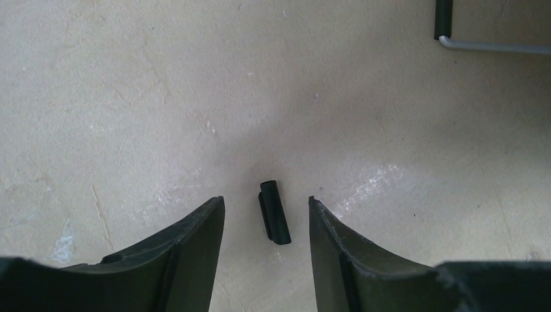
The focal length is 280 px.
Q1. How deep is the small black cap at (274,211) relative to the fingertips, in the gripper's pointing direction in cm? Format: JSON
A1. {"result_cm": 1.4}

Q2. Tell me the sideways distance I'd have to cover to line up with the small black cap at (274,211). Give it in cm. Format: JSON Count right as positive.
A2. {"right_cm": 0.5}

